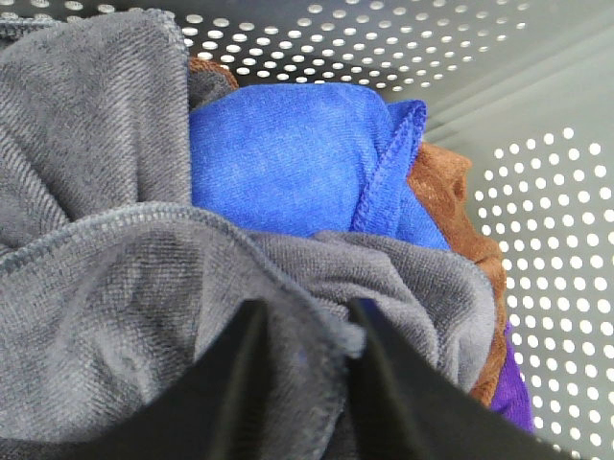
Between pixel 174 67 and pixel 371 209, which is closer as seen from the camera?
pixel 174 67

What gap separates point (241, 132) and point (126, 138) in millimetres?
49

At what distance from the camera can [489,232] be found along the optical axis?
0.273 metres

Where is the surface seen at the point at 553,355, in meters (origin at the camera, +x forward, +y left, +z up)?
(0.242, -0.126, -0.074)

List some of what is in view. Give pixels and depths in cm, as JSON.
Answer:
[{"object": "brown cloth", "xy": [450, 201], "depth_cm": 23.3}, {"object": "blue cloth", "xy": [288, 162], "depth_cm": 18.7}, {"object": "purple cloth", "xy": [513, 388], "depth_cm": 24.9}, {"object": "grey perforated basket", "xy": [547, 241], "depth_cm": 24.3}, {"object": "charcoal-grey towel", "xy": [126, 317], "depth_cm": 12.7}]

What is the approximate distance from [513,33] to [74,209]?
18.2cm

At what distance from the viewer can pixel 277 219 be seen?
18.6 centimetres

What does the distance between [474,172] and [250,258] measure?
7.61 inches

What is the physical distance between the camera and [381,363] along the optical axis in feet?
0.283

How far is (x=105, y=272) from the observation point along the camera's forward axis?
12.9 centimetres

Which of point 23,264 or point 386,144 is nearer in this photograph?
point 23,264

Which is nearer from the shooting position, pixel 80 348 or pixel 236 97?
pixel 80 348

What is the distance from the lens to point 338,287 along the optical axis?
0.546 feet

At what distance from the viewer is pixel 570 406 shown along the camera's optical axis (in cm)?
23.3

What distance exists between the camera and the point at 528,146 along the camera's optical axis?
0.244 meters

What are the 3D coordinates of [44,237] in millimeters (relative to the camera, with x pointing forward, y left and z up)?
(127, 69, -7)

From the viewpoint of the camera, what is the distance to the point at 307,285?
0.537ft

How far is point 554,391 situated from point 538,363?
1.5 centimetres
